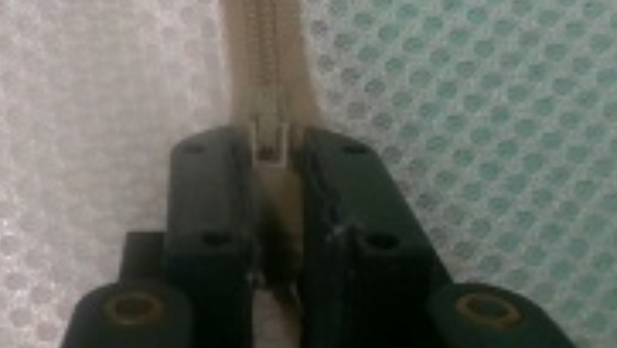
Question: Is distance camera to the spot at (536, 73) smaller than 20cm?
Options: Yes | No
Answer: Yes

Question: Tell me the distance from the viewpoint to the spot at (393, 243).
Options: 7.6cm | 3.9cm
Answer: 7.6cm

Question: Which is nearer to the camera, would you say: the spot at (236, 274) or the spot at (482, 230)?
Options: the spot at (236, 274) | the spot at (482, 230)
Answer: the spot at (236, 274)

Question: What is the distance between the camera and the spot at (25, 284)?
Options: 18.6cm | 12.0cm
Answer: 12.0cm

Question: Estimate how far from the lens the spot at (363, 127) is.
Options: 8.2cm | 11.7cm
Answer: 11.7cm

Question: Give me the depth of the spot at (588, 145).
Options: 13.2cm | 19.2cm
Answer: 13.2cm

